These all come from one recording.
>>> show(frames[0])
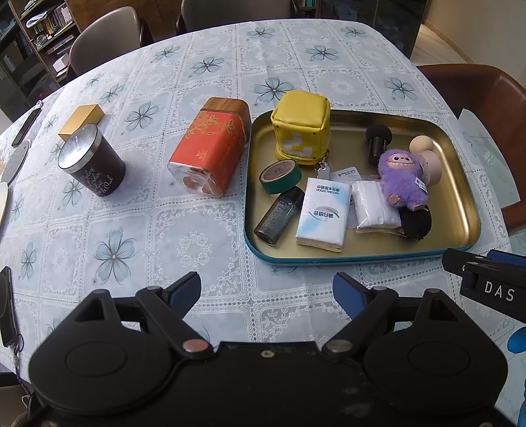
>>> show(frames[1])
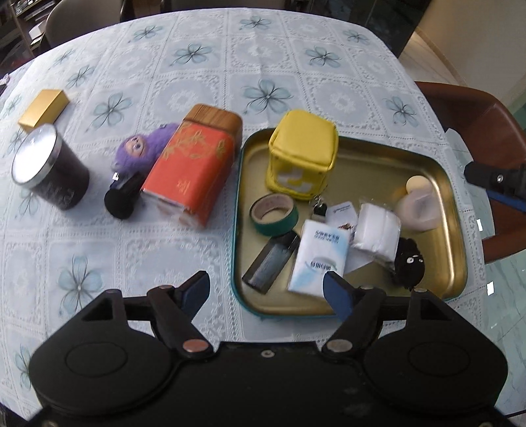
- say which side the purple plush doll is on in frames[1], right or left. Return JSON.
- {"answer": "left"}
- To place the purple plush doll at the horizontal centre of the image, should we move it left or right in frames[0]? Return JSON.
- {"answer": "left"}
